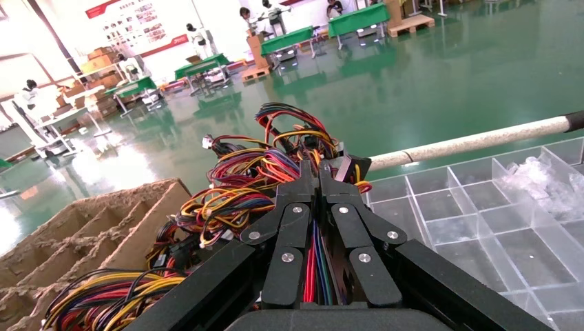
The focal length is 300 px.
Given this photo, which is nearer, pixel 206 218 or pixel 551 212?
pixel 206 218

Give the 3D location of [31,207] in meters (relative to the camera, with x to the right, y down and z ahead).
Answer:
(-3.192, 0.479, 3.613)

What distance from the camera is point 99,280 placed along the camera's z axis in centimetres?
28.1

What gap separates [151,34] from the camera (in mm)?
6612

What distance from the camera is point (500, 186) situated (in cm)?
49.8

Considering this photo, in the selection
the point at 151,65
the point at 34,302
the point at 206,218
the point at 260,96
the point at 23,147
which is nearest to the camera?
the point at 206,218

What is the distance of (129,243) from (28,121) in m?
6.828

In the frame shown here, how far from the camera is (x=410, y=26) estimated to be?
5.635m

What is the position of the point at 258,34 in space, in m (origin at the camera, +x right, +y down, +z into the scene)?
(-0.730, -2.745, 6.132)

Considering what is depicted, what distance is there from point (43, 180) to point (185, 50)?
3997 millimetres

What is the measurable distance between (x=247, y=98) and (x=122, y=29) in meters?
3.777

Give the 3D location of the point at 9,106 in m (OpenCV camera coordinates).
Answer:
(-4.991, -1.082, 5.221)

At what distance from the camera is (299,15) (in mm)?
6613

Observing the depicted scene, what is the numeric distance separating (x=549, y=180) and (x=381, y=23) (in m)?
6.542

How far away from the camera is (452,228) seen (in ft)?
1.439

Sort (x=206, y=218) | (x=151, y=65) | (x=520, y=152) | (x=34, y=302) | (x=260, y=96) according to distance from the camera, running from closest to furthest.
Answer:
(x=206, y=218), (x=34, y=302), (x=520, y=152), (x=260, y=96), (x=151, y=65)

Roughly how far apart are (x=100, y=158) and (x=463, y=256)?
5180 mm

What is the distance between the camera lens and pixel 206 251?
0.371 metres

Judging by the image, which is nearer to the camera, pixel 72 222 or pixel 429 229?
pixel 429 229

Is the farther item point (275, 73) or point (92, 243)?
point (275, 73)

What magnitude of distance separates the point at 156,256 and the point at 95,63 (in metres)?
7.858

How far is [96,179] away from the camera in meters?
3.786

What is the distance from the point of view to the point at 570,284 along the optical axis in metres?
0.321
